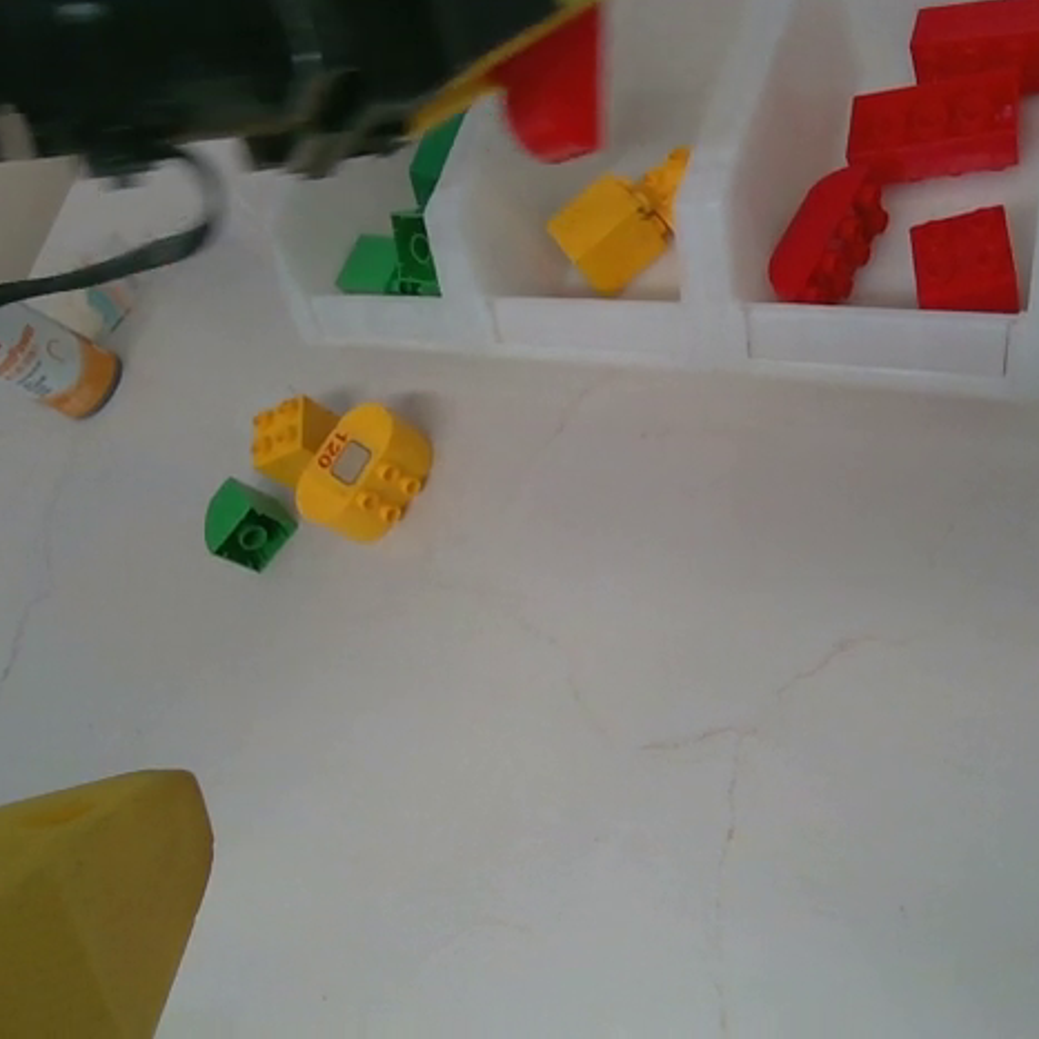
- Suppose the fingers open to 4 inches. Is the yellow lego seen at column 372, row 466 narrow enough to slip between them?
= Yep.
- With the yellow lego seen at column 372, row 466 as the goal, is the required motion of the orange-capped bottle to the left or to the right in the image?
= right
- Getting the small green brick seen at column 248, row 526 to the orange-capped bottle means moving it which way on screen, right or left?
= left
